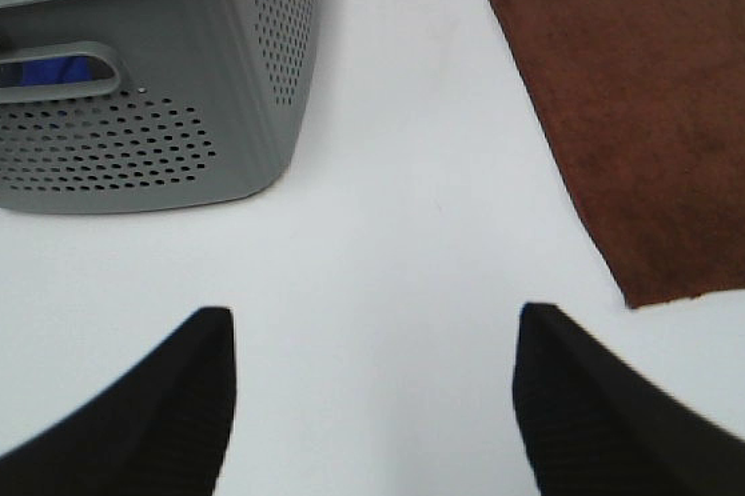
The picture puts the basket at (175, 88) at a depth of 382 mm.
Laterally, the basket at (175, 88) lies away from the gripper tips by 110 mm left.
